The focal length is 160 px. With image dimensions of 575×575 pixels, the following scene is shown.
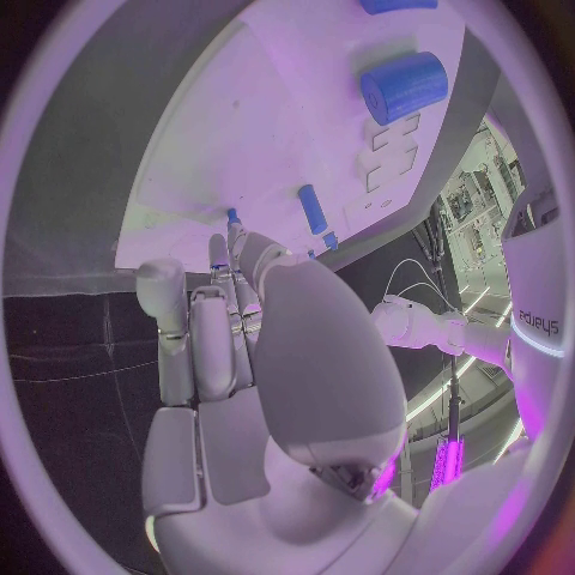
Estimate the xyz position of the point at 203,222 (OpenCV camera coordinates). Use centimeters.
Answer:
(-8.5, -5.6, 15.7)

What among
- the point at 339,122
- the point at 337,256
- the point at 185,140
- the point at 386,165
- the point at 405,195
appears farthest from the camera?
the point at 337,256

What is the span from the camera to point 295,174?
0.14m

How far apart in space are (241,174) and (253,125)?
3.9 cm

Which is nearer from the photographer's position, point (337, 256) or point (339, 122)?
point (339, 122)

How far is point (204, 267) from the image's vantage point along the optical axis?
24.9 centimetres

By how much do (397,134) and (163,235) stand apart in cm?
25.4

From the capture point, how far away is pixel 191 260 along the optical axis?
0.21 m

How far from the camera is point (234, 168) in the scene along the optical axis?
114 mm

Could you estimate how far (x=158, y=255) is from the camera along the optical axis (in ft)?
0.55

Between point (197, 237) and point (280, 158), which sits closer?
point (280, 158)

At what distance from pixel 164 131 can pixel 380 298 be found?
838 millimetres

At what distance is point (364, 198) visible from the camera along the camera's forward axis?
8.30 inches

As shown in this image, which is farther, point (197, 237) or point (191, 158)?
point (197, 237)

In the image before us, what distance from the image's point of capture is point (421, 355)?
75.5cm

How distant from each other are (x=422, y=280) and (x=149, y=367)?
4.389ft

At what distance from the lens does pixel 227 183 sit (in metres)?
0.12

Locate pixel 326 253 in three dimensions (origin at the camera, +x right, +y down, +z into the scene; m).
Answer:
(0.125, -0.075, 0.436)

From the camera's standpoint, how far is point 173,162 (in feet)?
0.28

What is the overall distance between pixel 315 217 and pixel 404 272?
743 millimetres

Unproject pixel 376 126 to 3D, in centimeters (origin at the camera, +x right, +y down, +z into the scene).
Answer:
(8.5, -11.5, 10.2)

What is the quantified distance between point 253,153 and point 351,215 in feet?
0.66

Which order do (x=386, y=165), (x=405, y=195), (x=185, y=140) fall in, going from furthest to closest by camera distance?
1. (x=405, y=195)
2. (x=386, y=165)
3. (x=185, y=140)
